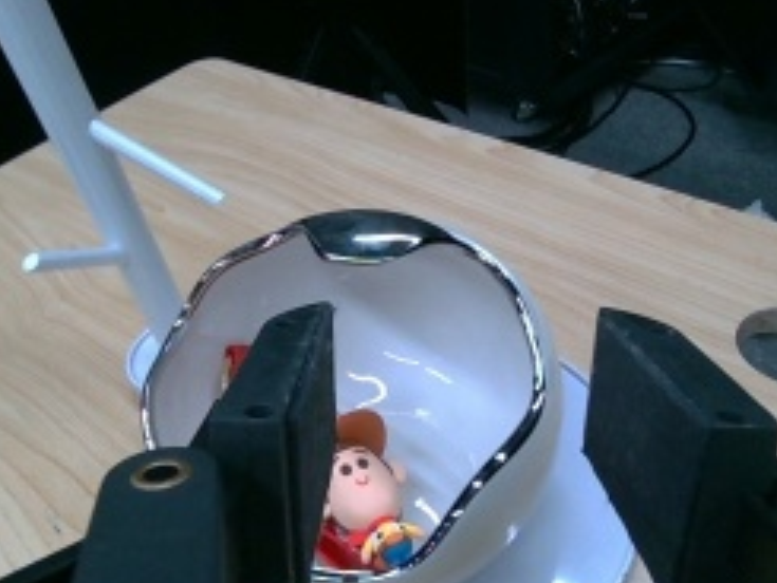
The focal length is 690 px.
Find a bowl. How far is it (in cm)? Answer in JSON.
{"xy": [448, 388], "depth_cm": 26.6}
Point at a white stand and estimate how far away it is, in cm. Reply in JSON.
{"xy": [30, 58], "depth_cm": 22.9}
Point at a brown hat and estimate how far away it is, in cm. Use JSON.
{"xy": [359, 426], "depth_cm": 24.9}
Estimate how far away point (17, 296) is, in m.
0.414
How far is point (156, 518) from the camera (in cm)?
6.3
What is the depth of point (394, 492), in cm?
23.2
